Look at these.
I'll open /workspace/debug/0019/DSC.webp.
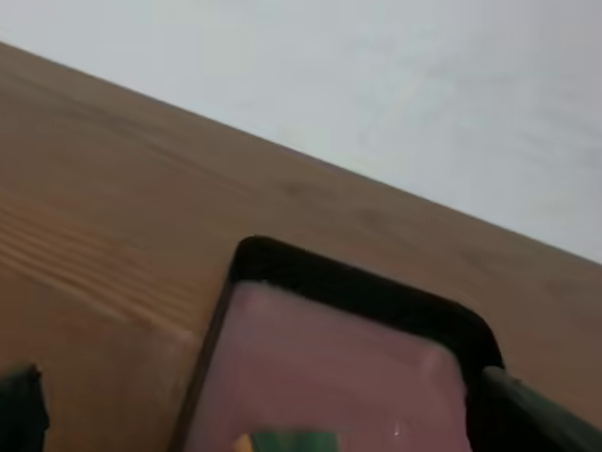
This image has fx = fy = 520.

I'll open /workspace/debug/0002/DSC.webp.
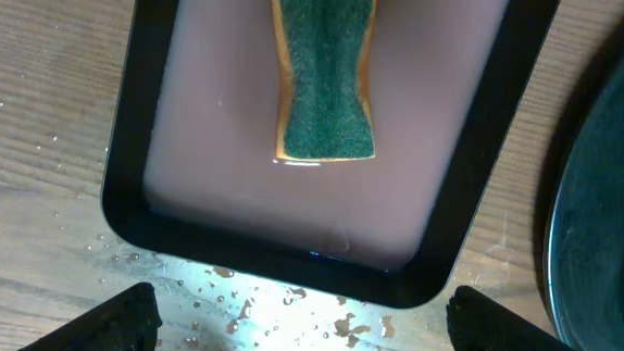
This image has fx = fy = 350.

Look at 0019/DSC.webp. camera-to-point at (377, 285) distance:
375 millimetres.
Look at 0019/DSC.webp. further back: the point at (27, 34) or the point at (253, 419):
The point at (27, 34).
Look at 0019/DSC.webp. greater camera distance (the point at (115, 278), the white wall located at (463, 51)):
The white wall located at (463, 51).
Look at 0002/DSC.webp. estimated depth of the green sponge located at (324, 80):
180 millimetres.
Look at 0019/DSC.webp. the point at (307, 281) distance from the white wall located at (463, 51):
317 millimetres.
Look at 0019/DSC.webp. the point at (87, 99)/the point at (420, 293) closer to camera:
The point at (420, 293).
